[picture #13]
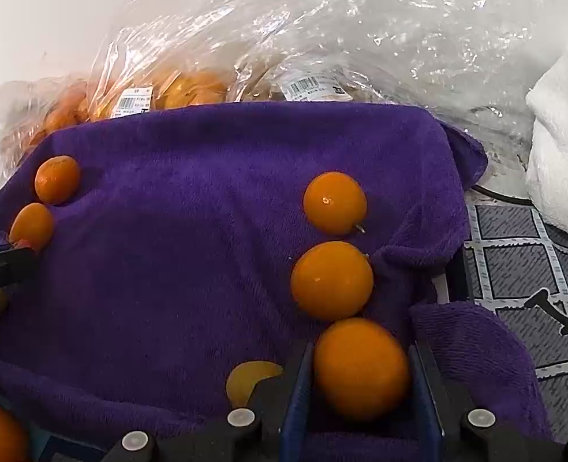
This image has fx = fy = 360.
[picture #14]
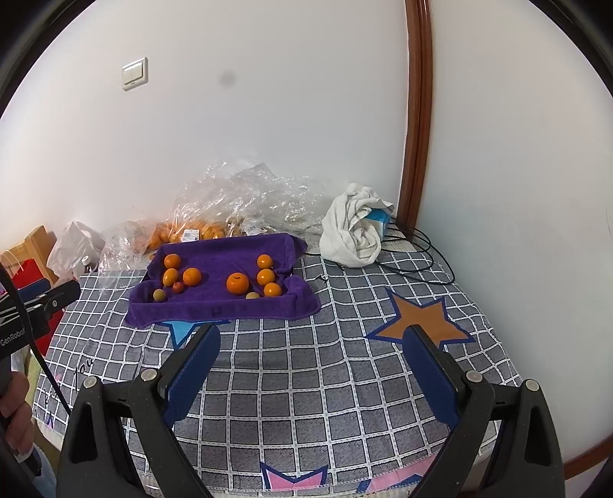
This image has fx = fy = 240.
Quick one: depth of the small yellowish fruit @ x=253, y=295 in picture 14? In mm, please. 406
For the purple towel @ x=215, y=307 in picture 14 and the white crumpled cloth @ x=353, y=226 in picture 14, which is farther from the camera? white crumpled cloth
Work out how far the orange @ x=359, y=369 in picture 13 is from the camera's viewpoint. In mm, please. 103
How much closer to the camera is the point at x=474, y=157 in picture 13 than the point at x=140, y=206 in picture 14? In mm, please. 386
